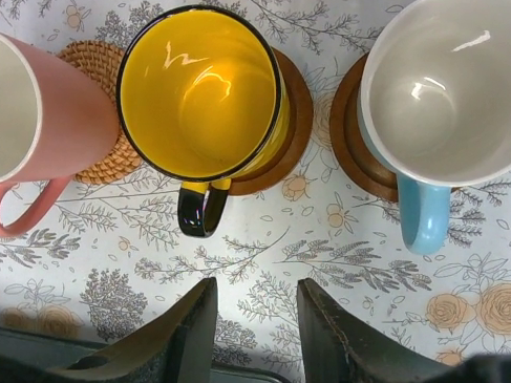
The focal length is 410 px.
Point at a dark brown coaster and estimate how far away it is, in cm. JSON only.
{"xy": [367, 173], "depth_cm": 28.2}
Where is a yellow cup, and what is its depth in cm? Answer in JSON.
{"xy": [205, 105], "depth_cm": 29.1}
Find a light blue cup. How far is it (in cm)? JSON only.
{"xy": [461, 87], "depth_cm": 24.8}
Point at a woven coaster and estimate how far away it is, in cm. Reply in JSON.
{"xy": [94, 58], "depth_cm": 30.6}
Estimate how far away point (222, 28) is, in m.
0.220
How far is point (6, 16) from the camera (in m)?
0.318
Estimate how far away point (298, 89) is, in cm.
28.1
